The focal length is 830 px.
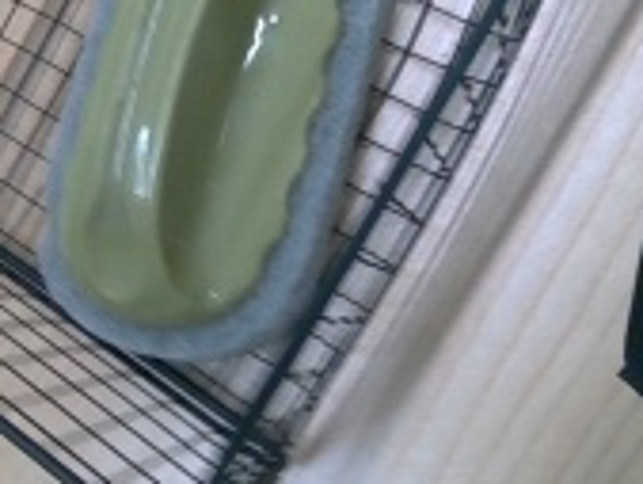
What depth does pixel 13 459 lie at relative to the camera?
0.800 feet

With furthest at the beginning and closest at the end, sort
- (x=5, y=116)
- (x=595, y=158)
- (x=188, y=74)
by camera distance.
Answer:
1. (x=5, y=116)
2. (x=595, y=158)
3. (x=188, y=74)

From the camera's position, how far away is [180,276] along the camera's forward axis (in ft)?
0.66

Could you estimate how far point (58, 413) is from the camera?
24.1 centimetres

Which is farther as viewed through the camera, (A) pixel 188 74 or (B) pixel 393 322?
(B) pixel 393 322

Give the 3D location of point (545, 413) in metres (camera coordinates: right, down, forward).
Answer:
(0.053, 0.041, 0.214)

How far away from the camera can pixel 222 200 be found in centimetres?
20.1

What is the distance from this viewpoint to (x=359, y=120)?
21.6cm

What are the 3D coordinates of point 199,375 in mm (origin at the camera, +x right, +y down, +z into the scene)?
(-34, 37, 230)

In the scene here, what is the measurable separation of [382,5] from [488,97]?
0.04 m

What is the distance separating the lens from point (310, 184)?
0.683 ft

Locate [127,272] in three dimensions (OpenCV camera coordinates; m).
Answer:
(-0.048, 0.007, 0.198)

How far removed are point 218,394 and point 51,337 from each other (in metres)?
0.05

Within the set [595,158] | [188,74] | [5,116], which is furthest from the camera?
[5,116]

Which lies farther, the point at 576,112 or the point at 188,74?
the point at 576,112

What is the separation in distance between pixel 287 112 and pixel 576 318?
0.09 meters

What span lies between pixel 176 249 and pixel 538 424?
0.321ft

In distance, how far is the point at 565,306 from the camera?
8.43 inches

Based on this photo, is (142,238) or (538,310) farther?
(538,310)

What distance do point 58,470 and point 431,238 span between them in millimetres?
112

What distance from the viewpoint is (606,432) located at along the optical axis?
0.692 ft

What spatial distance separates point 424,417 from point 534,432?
0.03 m

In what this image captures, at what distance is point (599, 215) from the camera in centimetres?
21.3
